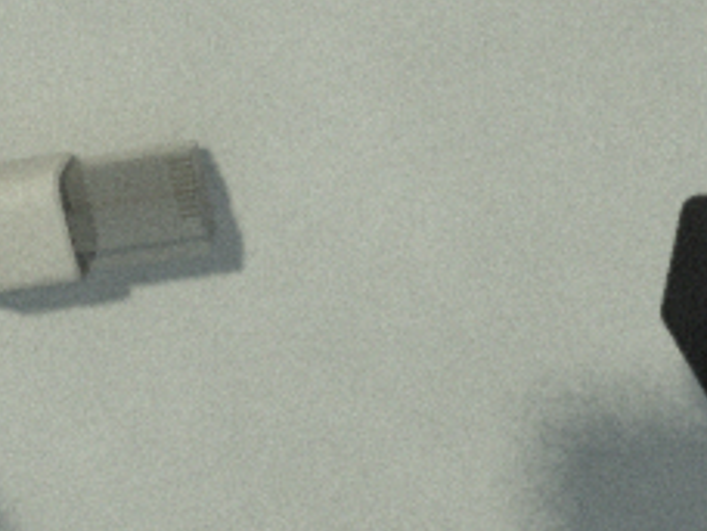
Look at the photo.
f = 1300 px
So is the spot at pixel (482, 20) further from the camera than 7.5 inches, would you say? no
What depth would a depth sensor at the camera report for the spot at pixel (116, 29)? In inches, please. Its depth is about 5.7 inches.
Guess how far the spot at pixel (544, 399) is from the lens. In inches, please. It's 6.5 inches away.
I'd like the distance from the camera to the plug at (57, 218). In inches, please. It's roughly 5.6 inches from the lens.
